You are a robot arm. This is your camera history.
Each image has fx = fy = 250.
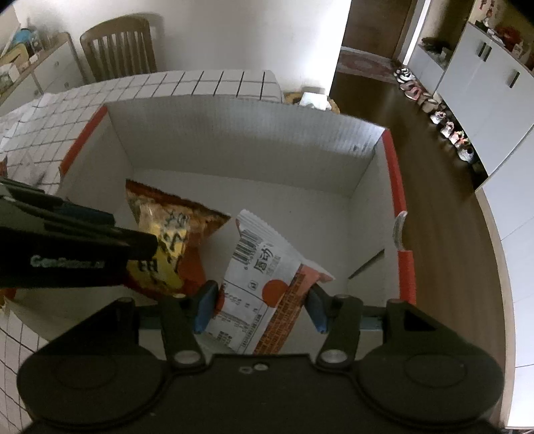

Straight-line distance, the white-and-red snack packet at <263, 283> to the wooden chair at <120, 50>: 1268 mm.
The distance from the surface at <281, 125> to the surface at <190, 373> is 208 mm.
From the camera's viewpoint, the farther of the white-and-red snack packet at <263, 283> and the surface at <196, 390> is the white-and-red snack packet at <263, 283>.
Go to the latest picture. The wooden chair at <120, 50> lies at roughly 796 mm from the camera.
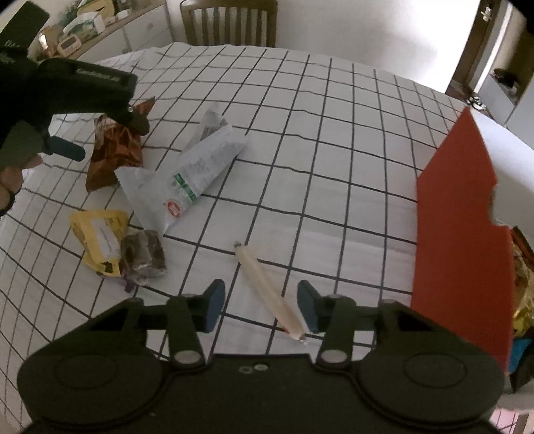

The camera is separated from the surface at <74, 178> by 246 mm.
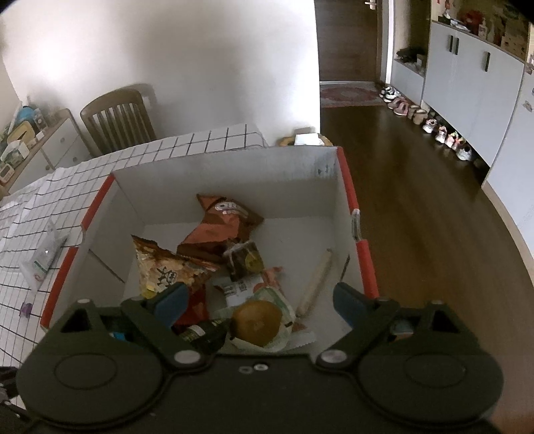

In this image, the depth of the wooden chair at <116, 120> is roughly 1034 mm.
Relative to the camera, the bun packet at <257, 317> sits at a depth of 195 mm.
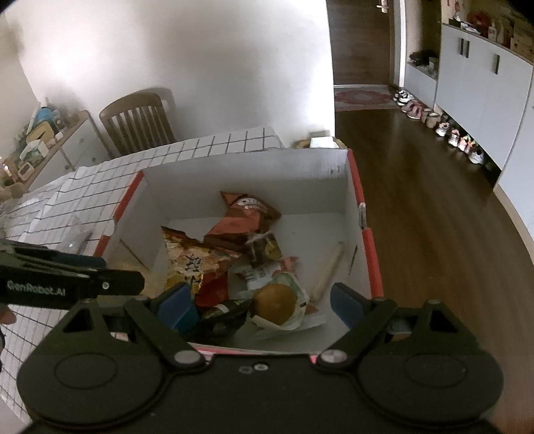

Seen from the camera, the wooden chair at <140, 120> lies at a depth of 1104 mm.
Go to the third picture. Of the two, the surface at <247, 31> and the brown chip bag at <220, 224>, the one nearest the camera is the brown chip bag at <220, 224>.
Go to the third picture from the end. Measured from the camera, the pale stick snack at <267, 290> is 183 mm away.
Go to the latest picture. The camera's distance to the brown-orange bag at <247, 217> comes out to 290 mm.
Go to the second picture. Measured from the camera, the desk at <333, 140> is 256 mm away.
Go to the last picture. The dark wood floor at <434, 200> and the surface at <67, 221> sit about 1705 mm from each other.
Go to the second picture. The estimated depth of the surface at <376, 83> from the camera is 317 mm.
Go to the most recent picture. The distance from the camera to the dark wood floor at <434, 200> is 1236 mm.
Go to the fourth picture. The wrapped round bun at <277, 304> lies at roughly 221 mm from the camera.
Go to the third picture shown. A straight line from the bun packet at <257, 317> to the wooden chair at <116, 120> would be 1280 mm long.
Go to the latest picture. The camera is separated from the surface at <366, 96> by 2161 mm.
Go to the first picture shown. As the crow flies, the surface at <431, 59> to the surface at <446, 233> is 1719 mm.
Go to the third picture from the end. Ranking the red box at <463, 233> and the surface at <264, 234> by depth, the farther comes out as the surface at <264, 234>.
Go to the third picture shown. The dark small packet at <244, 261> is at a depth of 235 mm.
